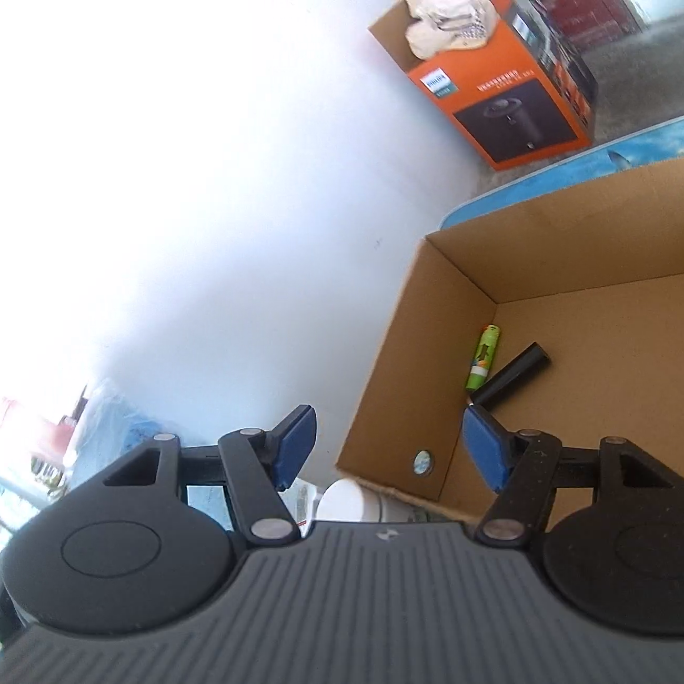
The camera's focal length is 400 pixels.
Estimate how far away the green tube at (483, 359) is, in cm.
40.6
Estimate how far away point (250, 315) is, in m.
0.894
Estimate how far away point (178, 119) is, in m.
0.780
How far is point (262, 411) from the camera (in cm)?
89.6
